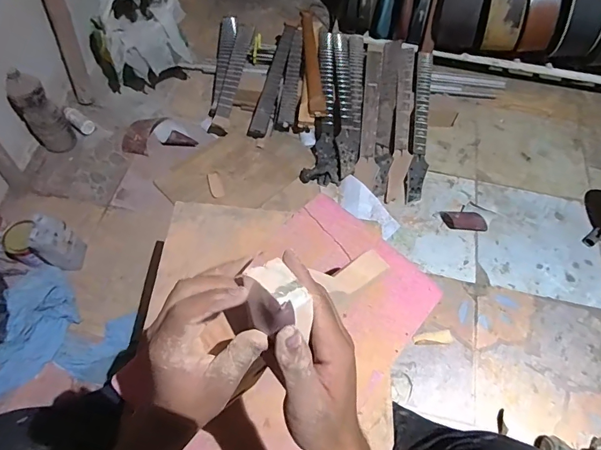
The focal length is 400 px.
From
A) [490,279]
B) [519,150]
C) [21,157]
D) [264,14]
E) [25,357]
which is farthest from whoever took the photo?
[264,14]

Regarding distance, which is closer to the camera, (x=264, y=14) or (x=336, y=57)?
(x=336, y=57)

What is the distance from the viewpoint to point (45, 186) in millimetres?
1350

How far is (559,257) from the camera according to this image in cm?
127.4

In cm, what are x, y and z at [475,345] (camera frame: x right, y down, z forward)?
(49.2, 34.0, 113.2)

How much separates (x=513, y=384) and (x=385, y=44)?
127.2cm

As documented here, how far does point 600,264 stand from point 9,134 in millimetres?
1903

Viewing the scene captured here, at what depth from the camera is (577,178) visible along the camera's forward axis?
4.670 ft

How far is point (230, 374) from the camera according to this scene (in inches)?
11.78

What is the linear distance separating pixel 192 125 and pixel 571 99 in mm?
1513

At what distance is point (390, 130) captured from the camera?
4.605 ft

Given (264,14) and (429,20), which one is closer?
(429,20)

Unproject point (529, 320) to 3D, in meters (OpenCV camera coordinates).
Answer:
(0.660, 0.275, 1.163)

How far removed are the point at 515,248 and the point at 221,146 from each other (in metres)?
1.04

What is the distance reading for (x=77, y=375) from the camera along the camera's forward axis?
107.5cm

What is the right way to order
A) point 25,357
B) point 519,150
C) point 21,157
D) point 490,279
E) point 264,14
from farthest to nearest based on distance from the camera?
1. point 264,14
2. point 519,150
3. point 21,157
4. point 490,279
5. point 25,357

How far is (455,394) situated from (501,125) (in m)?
1.03

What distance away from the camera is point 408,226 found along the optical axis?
4.321 ft

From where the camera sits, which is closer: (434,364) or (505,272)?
(434,364)

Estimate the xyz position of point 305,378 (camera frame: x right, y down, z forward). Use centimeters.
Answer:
(0.3, 10.5, 27.4)

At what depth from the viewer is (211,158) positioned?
140.0cm

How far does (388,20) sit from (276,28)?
0.55m

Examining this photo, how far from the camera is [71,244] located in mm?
1152
